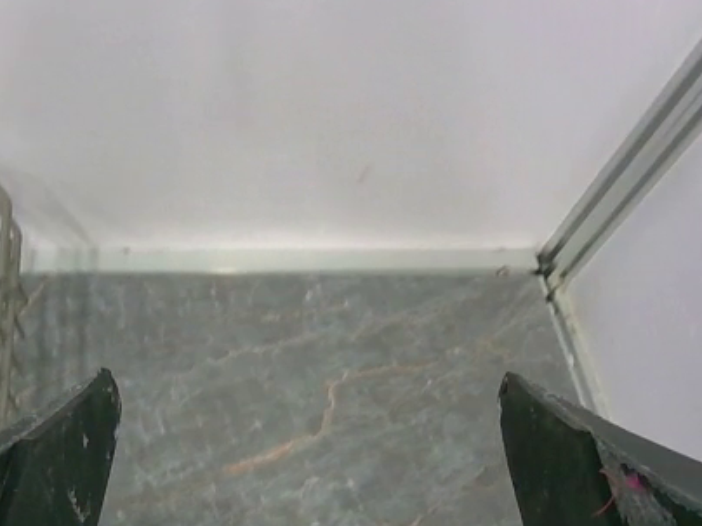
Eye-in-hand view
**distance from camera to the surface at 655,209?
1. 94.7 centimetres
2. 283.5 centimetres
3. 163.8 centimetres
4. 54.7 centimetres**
4. 54.7 centimetres

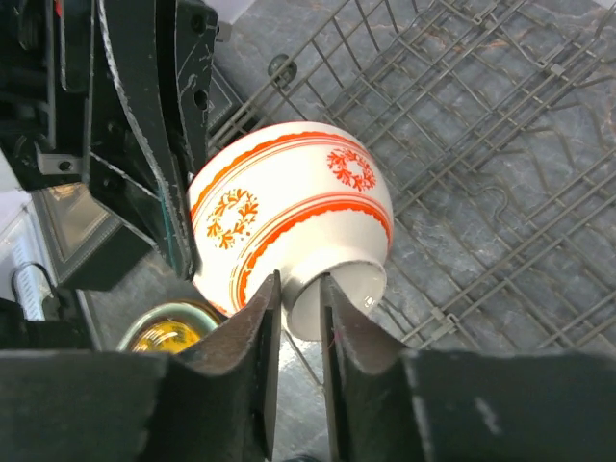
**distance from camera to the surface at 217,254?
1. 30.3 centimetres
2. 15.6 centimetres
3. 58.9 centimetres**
2. 15.6 centimetres

